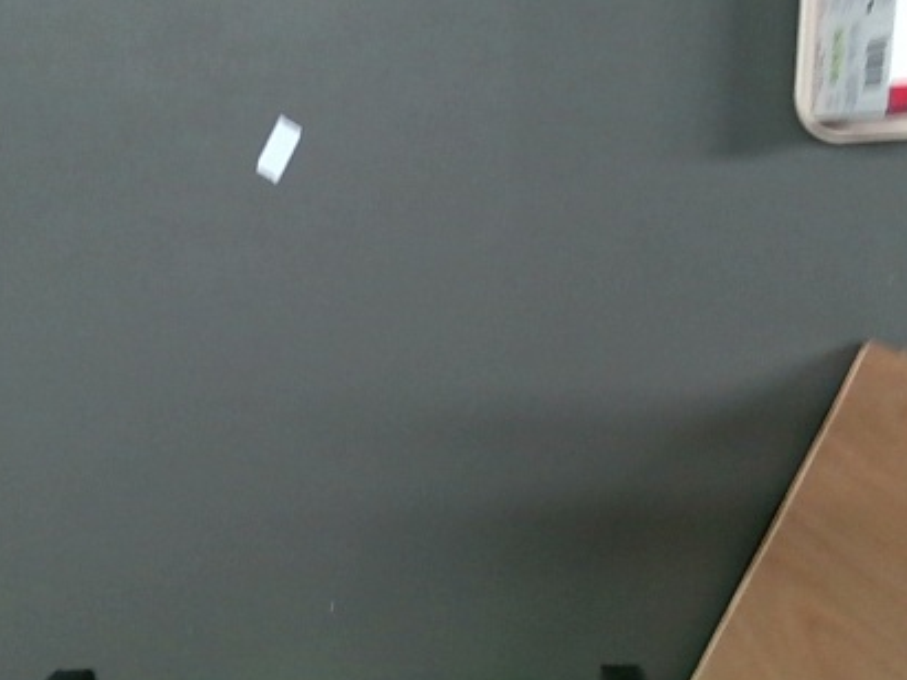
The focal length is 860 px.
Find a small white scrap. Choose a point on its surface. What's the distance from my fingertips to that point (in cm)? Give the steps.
Where the fingertips would meet: pixel (342, 672), depth ≈ 16.3 cm
Small white scrap: pixel (279, 149), depth ≈ 59.0 cm
Forward = object depth - fingertip depth = 59.0 - 16.3 = 42.7 cm
Right of the fingertips ≈ -7.5 cm
Down from the fingertips ≈ -22.4 cm
Distance = √(forward² + right² + down²) = √(42.7² + (-7.5)² + (-22.4)²) = 48.8 cm
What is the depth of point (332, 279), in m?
0.62
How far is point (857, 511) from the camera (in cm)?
55.9
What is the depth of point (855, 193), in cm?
60.2
